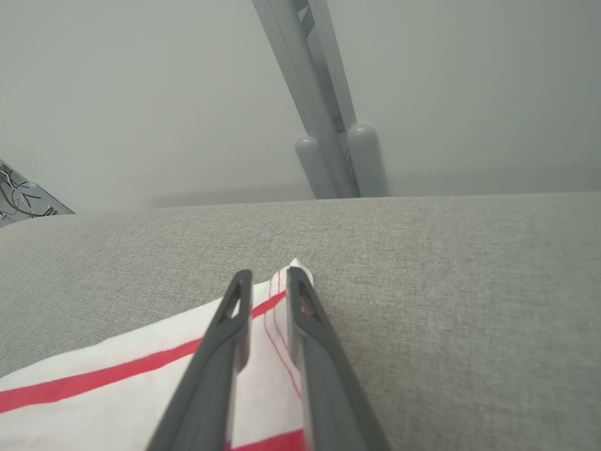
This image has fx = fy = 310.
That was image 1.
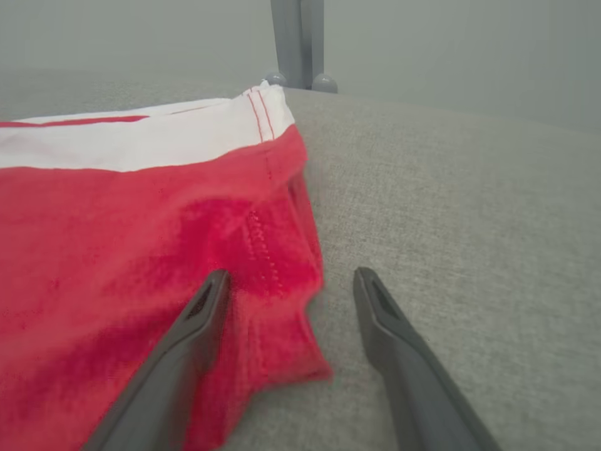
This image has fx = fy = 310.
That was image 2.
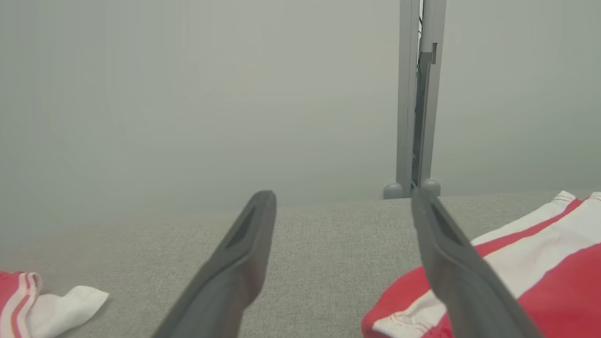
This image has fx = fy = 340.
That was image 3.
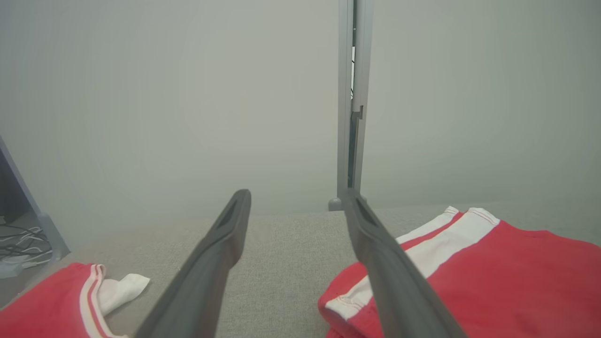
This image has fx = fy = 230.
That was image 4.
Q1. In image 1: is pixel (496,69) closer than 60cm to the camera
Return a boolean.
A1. True

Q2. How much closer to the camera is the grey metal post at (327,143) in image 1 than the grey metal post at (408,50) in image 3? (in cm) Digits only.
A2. 10.8

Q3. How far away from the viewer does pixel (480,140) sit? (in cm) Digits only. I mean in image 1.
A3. 39.0

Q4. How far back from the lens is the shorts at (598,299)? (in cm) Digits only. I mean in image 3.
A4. 20.2

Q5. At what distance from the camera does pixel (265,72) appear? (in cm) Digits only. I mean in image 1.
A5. 38.9

